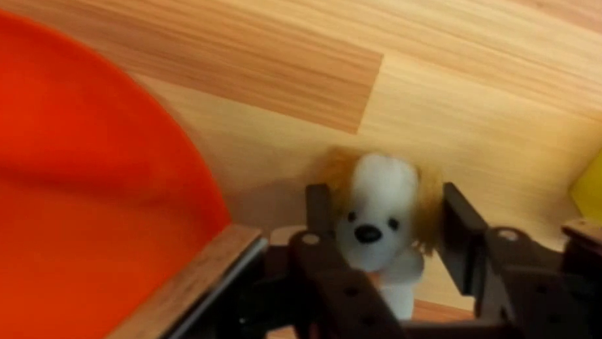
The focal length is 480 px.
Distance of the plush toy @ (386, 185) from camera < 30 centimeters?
Yes.
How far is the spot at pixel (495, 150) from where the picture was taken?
The camera is 18.3 centimeters from the spot at pixel (495, 150).
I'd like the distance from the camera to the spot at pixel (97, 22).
Approximately 15.5 centimeters.
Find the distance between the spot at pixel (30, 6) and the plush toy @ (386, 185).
It's about 12.8 centimeters.
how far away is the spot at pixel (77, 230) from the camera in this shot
About 17.4 centimeters.
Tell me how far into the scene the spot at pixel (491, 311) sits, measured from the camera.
Estimated at 11.1 centimeters.
